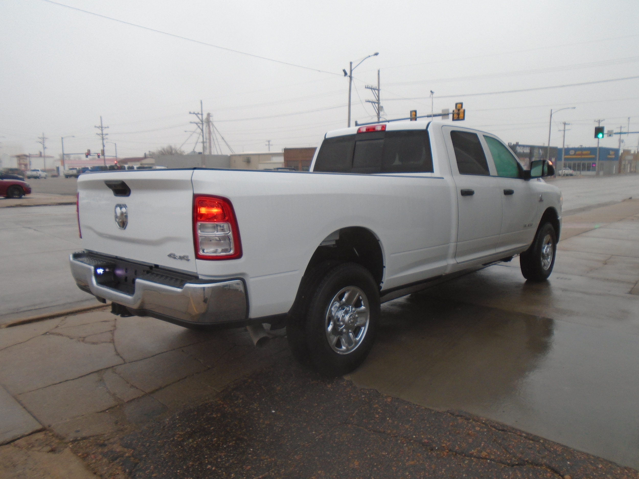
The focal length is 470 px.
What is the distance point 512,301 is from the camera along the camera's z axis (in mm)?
5527

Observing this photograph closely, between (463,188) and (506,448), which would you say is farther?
(463,188)

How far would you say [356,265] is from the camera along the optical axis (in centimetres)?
346

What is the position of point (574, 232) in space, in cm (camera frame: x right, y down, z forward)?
(614, -18, 1141)

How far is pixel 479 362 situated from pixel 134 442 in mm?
2566

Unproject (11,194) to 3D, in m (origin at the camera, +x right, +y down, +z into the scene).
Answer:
(-16.22, -2.40, 24.98)

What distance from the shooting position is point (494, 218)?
4992mm

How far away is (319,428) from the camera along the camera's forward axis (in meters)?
2.86

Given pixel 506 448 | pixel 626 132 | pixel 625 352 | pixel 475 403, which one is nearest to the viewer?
pixel 506 448

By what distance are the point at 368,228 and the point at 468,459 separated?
1.63m

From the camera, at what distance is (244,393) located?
10.9 feet

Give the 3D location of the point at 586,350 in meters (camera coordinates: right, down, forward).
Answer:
(2.26, 0.94, 4.02)

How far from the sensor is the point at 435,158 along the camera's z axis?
441 centimetres

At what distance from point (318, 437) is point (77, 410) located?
1600 mm

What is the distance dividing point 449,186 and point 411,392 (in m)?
1.93

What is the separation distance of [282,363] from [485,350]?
5.63 feet

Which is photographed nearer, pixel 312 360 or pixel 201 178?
pixel 201 178

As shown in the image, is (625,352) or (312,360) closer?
(312,360)

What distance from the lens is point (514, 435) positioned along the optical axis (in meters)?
2.74

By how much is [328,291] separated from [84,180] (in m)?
2.03

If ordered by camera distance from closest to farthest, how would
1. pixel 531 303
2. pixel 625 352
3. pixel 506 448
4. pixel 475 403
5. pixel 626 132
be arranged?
pixel 506 448, pixel 475 403, pixel 625 352, pixel 531 303, pixel 626 132

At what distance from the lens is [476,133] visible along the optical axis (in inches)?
199

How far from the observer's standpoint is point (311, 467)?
2.49 metres
